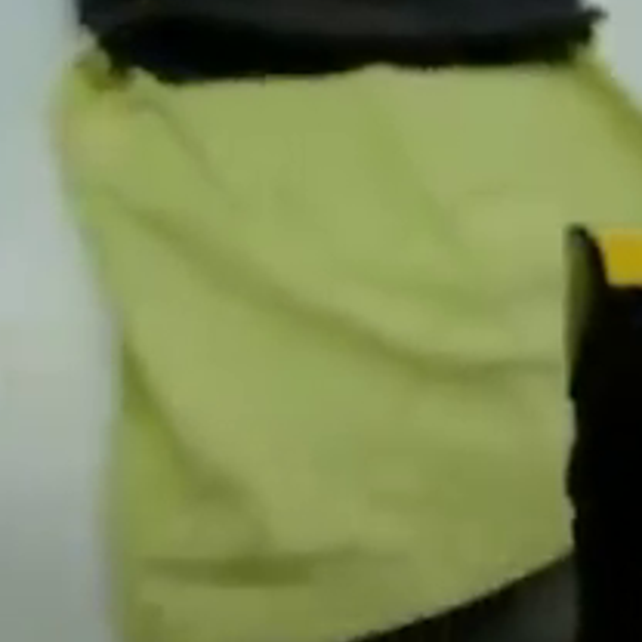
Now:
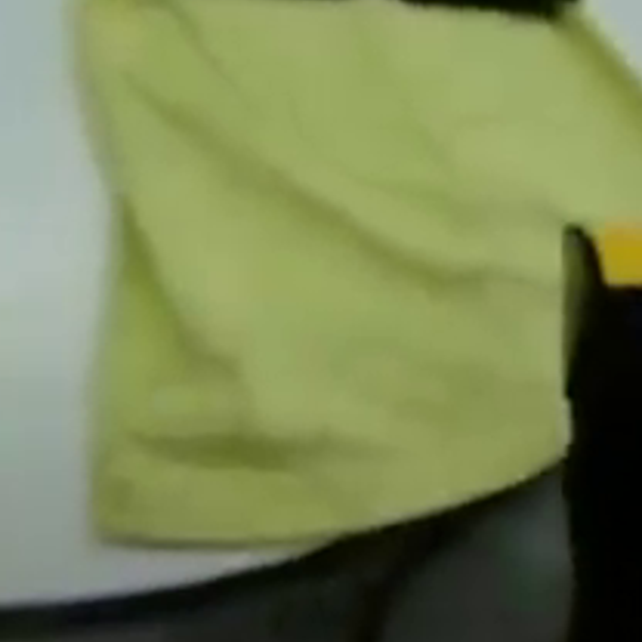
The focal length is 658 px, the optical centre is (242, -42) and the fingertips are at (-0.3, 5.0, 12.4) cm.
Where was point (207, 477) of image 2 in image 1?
[224, 596]
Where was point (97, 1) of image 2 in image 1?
[79, 108]
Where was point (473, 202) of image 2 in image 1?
[489, 291]
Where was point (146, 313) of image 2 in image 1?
[150, 442]
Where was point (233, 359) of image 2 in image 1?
[242, 482]
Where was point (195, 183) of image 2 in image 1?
[193, 300]
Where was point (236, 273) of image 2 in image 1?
[241, 390]
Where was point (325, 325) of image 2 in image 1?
[334, 436]
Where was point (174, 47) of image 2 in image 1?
[165, 155]
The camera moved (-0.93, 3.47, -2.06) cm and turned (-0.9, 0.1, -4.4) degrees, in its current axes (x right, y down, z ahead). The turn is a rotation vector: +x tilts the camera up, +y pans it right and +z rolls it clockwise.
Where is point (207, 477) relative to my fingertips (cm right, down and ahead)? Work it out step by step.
In image 1: (224, 596)
Lens distortion: too large to triangulate
Depth ≈ 15.0 cm
Right of the camera ≈ -1.0 cm
Down from the camera ≈ 15.4 cm
Offset = (right, down, depth) - fingertips = (-1.0, 15.4, 15.0) - (-0.3, 5.0, 12.4) = (-0.7, 10.4, 2.6) cm
Between the fingers? no
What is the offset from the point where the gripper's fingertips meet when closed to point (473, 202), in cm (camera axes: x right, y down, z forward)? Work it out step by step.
In image 1: (489, 291)
Lens distortion: too large to triangulate
Depth ≈ 25.8 cm
Right of the camera ≈ 10.0 cm
Down from the camera ≈ 10.6 cm
Offset = (right, down, depth) - fingertips = (10.0, 10.6, 25.8) - (-0.3, 5.0, 12.4) = (10.3, 5.6, 13.4) cm
Between the fingers? no
